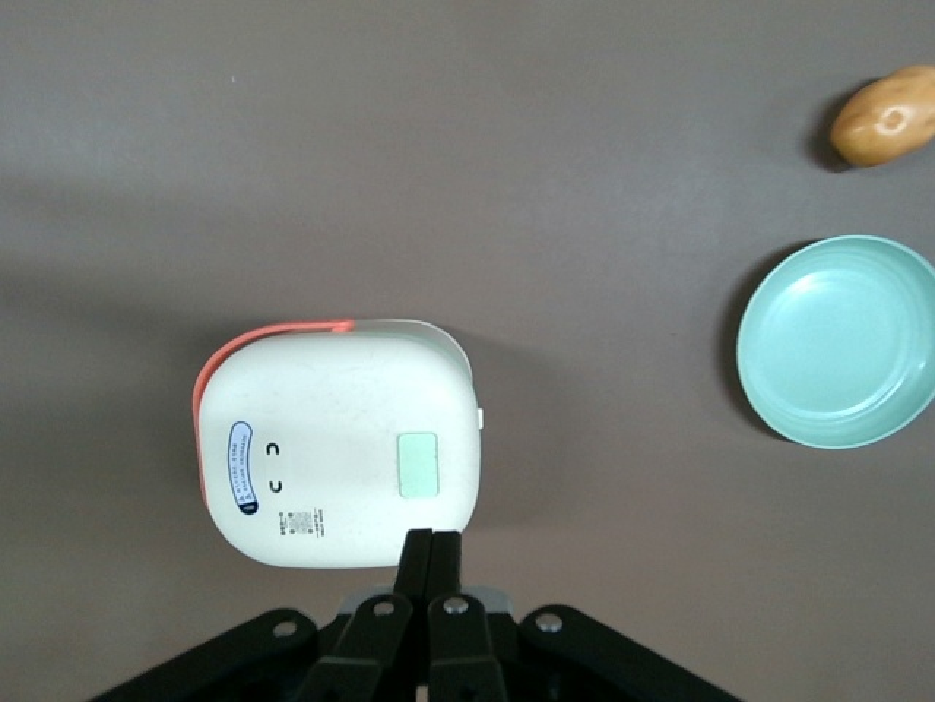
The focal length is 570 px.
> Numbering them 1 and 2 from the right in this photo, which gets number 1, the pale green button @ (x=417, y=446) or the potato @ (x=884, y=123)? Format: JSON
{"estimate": "the potato"}
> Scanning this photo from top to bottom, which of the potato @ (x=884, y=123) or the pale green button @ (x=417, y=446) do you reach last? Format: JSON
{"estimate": "the pale green button"}
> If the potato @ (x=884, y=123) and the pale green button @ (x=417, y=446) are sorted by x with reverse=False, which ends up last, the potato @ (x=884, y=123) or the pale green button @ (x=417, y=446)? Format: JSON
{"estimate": "the potato"}
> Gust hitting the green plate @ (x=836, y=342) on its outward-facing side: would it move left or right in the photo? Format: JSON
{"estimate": "left"}
